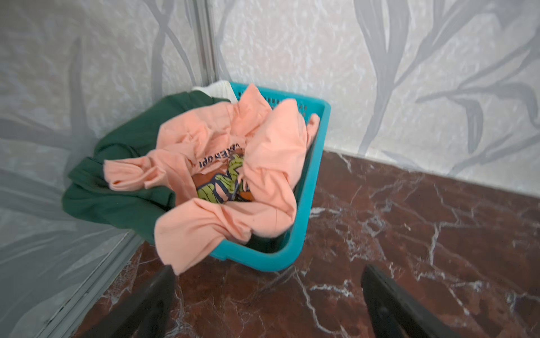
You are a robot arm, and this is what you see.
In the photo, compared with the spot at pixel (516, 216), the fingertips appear lower.
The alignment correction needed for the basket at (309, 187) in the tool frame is 5 centimetres right and 3 centimetres down.
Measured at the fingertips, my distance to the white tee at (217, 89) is 41 centimetres.
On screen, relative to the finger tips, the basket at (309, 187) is higher.
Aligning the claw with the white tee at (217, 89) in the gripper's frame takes 11 centimetres left and 5 centimetres up.
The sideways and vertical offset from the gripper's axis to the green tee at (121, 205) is 15 centimetres left and 3 centimetres down.
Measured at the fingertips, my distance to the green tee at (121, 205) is 18 centimetres.
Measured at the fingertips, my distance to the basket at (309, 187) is 14 centimetres.
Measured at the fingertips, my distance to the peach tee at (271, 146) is 17 centimetres.
